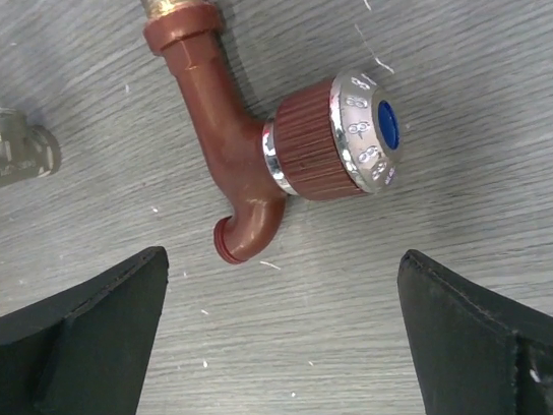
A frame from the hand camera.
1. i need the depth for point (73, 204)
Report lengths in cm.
22.8 centimeters
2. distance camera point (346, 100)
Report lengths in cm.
12.2 centimeters
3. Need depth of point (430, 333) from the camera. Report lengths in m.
0.115 meters
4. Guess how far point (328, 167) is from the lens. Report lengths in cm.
12.7 centimeters
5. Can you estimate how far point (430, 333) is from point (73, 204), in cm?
18.7 centimeters
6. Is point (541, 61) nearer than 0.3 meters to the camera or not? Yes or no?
yes
